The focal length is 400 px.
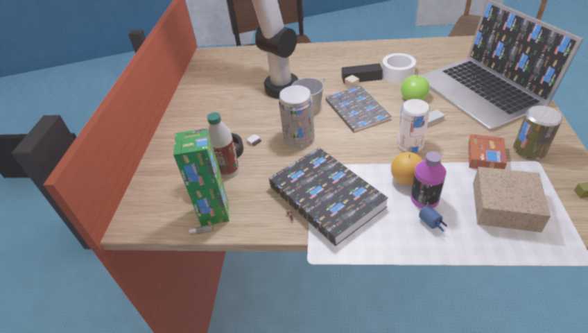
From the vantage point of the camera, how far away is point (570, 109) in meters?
2.421

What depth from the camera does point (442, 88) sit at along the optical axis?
3.884 feet

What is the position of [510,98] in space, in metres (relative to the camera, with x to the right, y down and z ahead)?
(0.603, -0.190, 1.122)

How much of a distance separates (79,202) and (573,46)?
1196 mm

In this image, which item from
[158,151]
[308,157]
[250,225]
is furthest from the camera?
[158,151]

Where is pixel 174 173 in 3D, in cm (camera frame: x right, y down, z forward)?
(-30.6, 1.9, 103.3)

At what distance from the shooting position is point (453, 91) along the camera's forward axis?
1.167 m

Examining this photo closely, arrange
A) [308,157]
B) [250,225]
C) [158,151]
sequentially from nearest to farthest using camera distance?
[250,225] → [308,157] → [158,151]

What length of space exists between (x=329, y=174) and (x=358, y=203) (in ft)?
0.355

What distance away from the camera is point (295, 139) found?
104.0cm

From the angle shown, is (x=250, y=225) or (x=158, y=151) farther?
(x=158, y=151)

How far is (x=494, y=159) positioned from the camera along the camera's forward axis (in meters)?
0.929

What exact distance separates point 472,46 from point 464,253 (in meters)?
0.753

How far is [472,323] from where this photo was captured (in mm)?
1553

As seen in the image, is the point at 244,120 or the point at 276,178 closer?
the point at 276,178

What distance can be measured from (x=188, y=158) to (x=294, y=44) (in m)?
0.554

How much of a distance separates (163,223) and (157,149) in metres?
0.271

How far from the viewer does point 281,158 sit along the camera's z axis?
1.041 metres

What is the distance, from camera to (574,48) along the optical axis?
3.254ft

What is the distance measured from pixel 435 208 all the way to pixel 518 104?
1.496 feet

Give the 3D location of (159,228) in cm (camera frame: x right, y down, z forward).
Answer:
(-30.2, 14.0, 90.7)

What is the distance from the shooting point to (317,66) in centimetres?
135.6

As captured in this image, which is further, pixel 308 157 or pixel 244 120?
pixel 244 120
